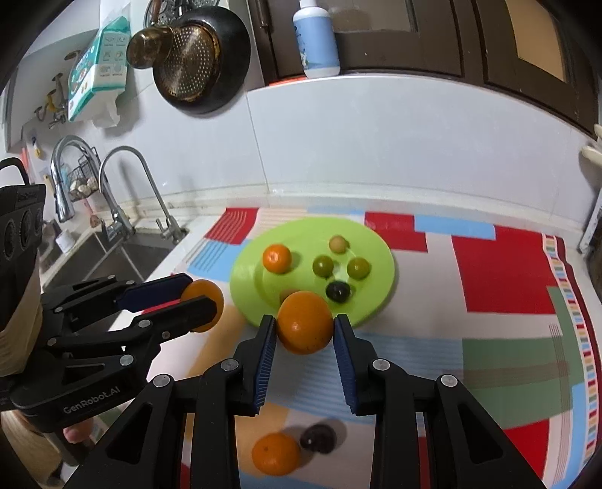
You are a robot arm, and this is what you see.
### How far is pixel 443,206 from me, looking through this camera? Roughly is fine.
33 centimetres

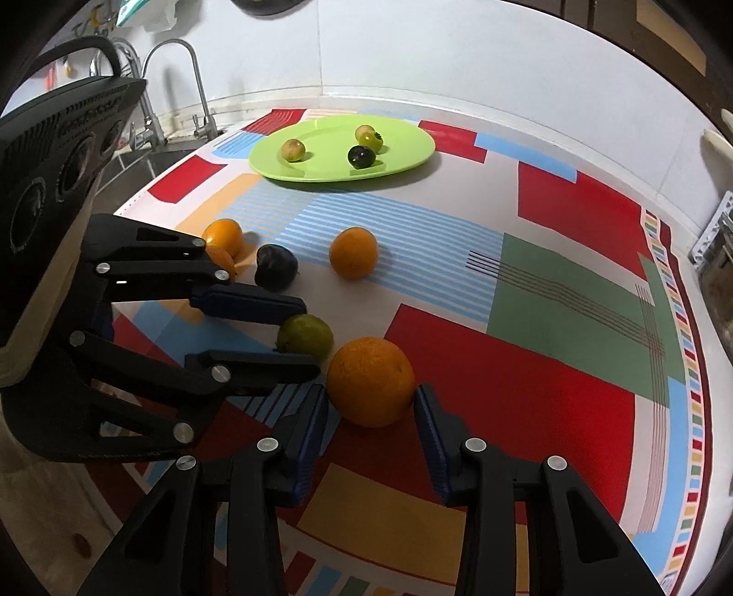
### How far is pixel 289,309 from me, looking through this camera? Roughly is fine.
14 centimetres

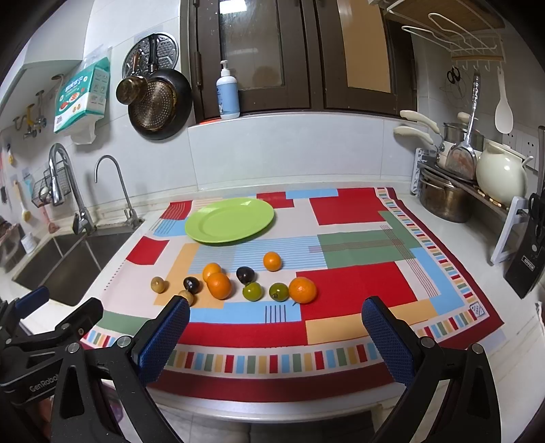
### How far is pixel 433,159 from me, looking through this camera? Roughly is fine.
50 centimetres

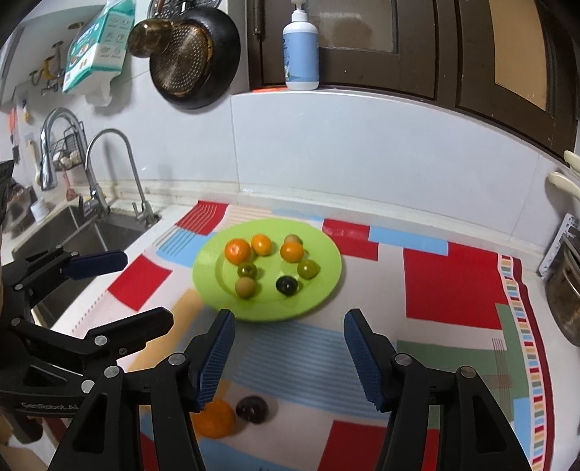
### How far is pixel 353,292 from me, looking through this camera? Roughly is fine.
31 centimetres

